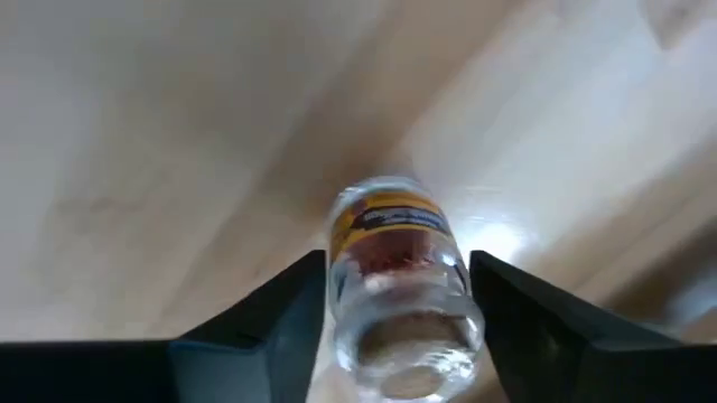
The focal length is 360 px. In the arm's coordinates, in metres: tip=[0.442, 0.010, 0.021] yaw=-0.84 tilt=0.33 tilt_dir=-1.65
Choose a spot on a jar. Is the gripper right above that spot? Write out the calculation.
Jar: at (404, 309)
Where the gripper would land: (400, 264)
Offset right in the image: about -0.008 m
Offset up in the image: about 0.011 m (measured parallel to the ground, though from here the point appears below the landing spot)
Image right, in the arm's axes = (cos(yaw), sin(yaw)) = (cos(-0.84), sin(-0.84)) = (0.667, -0.745)
Image up, in the arm's axes = (-sin(yaw), cos(yaw)) = (0.745, 0.667)
Move = offset right * image right + offset up * image up = -0.008 * (0.667, -0.745) + 0.011 * (0.745, 0.667) = (0.003, 0.013) m
Target = tip + move = (0.442, 0.010) + (0.003, 0.013) = (0.445, 0.023) m
Length of the move = sqrt(0.003^2 + 0.013^2) = 0.013 m
Lined up (within 0.02 m)? 0.013 < 0.02, so yes
